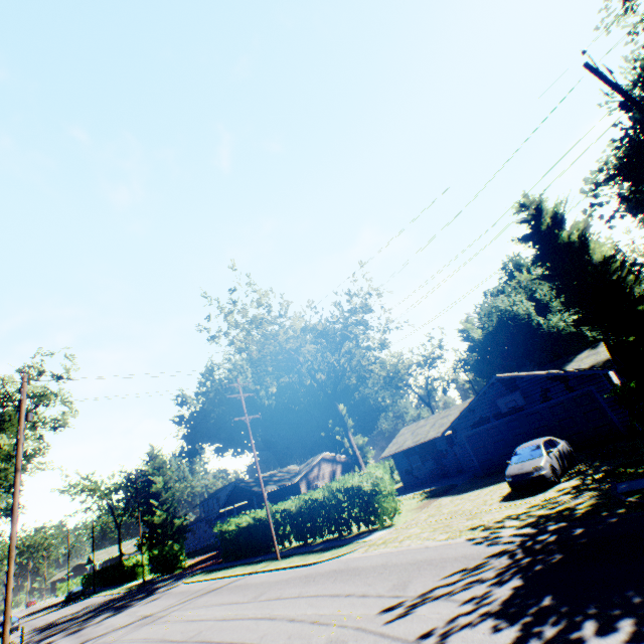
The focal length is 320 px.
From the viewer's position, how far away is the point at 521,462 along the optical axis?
14.8 metres

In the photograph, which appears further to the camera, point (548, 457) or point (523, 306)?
point (523, 306)

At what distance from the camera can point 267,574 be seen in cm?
1761

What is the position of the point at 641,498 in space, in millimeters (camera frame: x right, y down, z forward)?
(8682, 4799, 8750)

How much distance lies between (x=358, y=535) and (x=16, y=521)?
15.5 meters

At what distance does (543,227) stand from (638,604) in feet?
130

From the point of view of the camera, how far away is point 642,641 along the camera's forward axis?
4.39 metres

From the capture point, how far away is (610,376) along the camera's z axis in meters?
22.3

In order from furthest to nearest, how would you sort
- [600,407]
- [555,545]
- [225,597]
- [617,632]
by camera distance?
[600,407] > [225,597] > [555,545] > [617,632]

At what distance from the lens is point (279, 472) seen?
43.0 metres

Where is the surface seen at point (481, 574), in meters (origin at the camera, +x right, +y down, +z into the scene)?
(4.01, 6.34, 8.10)

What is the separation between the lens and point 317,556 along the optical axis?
1652 centimetres

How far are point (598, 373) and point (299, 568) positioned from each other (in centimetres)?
2002

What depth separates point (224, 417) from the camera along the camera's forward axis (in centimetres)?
6619

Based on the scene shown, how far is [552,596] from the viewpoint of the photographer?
614 cm

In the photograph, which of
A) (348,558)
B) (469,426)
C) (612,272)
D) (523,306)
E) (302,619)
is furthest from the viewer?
(523,306)

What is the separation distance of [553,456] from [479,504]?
4.04 meters

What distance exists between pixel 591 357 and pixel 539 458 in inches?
618

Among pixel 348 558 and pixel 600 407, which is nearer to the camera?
pixel 348 558

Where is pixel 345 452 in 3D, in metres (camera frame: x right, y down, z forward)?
(4.43, 24.42, 60.34)

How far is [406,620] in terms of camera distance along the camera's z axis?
7.29 meters

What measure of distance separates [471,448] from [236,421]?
2096 inches

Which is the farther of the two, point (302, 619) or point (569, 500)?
point (569, 500)
